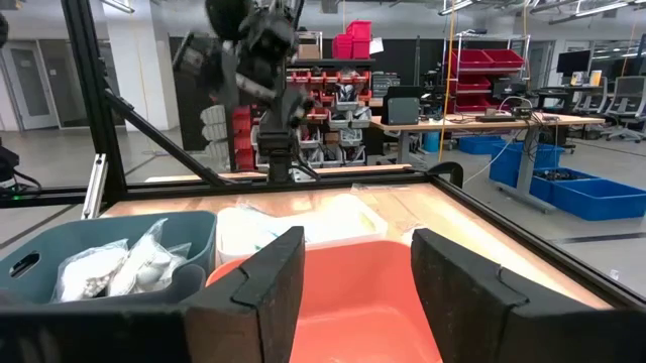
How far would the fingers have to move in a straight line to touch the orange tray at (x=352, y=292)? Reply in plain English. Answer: Straight-line range from the fingertips to the orange tray at (x=352, y=292): 292 mm.
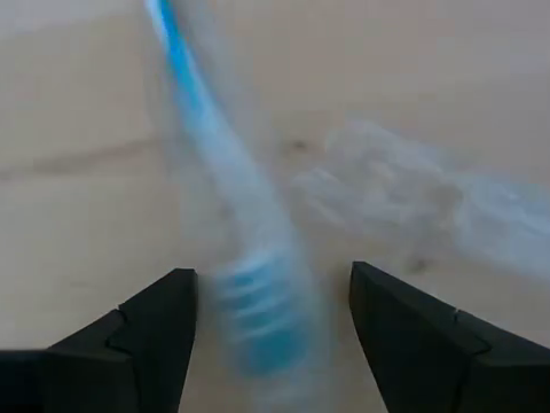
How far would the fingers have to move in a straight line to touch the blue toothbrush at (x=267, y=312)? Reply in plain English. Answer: Straight-line range from the fingertips to the blue toothbrush at (x=267, y=312): 11 mm.
